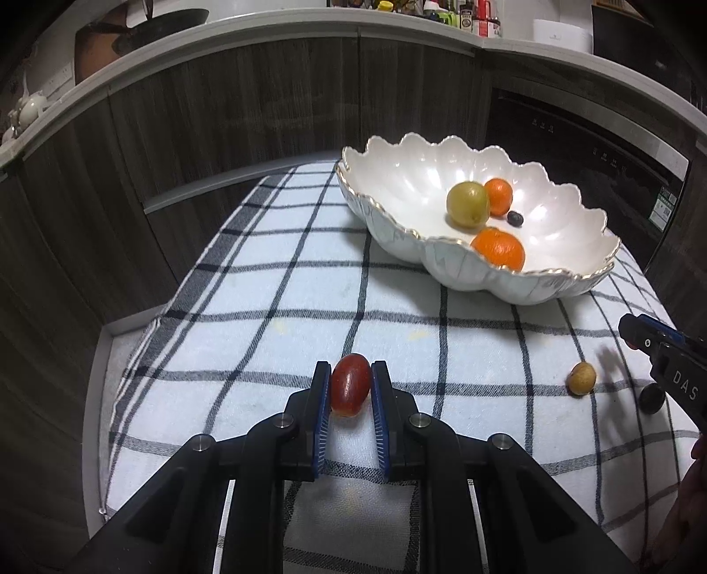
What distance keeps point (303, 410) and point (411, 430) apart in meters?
0.035

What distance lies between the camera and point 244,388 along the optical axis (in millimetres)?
146

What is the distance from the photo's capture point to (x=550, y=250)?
0.763 ft

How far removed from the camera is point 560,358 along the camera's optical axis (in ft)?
0.509

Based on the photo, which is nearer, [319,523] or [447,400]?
[319,523]

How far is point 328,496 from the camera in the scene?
105mm

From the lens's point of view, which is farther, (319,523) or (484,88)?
(484,88)

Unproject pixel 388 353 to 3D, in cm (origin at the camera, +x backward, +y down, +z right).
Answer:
(-16.7, 3.3, 2.4)

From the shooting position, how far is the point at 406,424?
7.4 cm

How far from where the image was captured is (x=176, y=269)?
2.232ft

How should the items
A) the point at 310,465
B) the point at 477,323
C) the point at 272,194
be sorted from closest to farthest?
the point at 310,465 < the point at 477,323 < the point at 272,194

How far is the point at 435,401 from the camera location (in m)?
0.143

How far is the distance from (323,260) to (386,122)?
583 mm

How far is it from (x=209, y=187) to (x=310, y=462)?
0.685m

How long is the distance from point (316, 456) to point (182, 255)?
2.545 ft

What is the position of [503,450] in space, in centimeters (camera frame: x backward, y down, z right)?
(-5.7, 4.1, 4.2)

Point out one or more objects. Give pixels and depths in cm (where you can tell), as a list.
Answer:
- white scalloped bowl (442, 274): 16.1 cm
- red oval fruit (349, 390): 10.4 cm
- green fruit (468, 205): 22.9 cm
- small tan fruit (581, 377)
- checked cloth (274, 310): 19.1 cm
- dark berry (652, 398)

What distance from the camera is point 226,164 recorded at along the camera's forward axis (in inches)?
21.46
